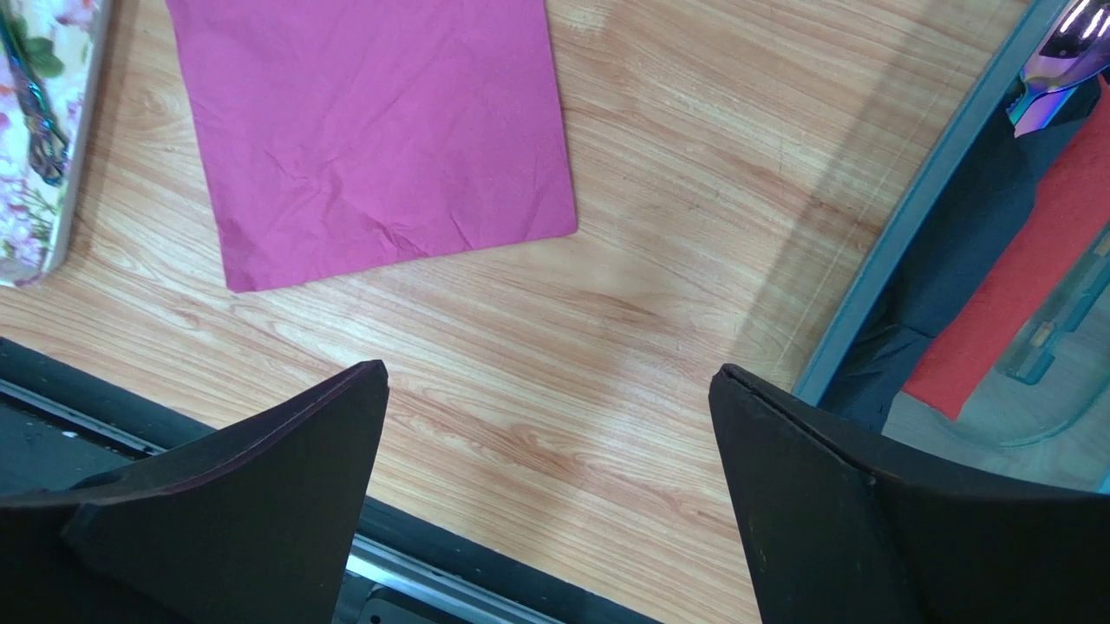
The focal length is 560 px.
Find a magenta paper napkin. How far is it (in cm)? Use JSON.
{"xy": [379, 115], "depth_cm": 29.8}
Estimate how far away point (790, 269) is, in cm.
29.7
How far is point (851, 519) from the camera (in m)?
0.079
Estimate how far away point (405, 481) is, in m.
0.330
